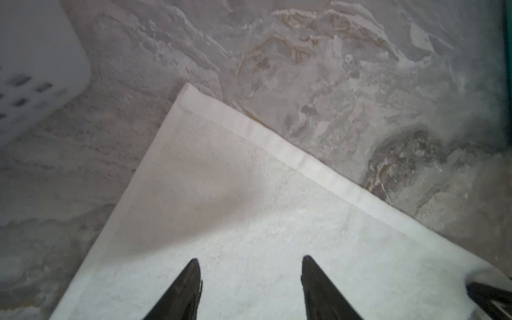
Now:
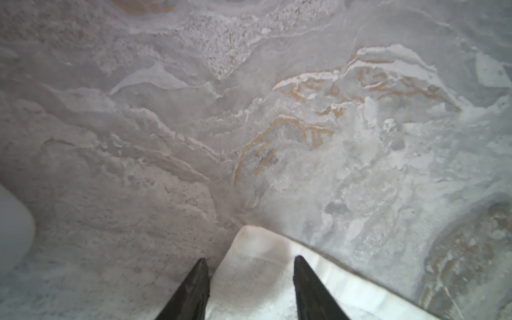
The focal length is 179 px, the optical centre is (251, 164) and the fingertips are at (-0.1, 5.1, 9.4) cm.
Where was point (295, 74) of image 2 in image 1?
[287, 8]
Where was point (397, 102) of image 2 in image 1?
[356, 44]
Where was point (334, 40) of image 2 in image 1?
out of view
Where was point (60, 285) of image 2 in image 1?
[99, 126]
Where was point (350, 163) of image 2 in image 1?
[321, 80]
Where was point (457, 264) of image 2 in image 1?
[390, 168]
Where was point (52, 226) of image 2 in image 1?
[97, 80]
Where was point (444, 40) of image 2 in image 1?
[390, 8]
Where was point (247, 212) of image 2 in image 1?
[245, 100]
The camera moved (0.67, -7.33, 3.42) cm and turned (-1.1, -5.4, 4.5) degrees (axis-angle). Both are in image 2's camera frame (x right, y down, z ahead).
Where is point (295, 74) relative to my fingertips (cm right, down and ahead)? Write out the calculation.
In image 1: (287, 8)
Lens distortion: small, but non-square pixels can throw off triangulation
Estimated depth ≈ 10.4 cm
Right of the camera ≈ 2.6 cm
Down from the camera ≈ -4.9 cm
From the fingertips = (right, down, depth) − fingertips = (2.6, -4.9, 10.4) − (-0.1, 5.1, 9.4) = (2.7, -10.0, 1.0) cm
Would closing now pinch that exact spot? no
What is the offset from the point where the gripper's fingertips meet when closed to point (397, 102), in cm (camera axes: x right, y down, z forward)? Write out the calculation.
In image 1: (356, 44)
Lens distortion: small, but non-square pixels can throw off triangulation
Estimated depth ≈ 11.3 cm
Right of the camera ≈ 9.2 cm
Down from the camera ≈ -3.7 cm
From the fingertips = (right, down, depth) − fingertips = (9.2, -3.7, 11.3) − (-0.1, 5.1, 9.4) = (9.3, -8.8, 1.9) cm
Would closing now pinch that exact spot? no
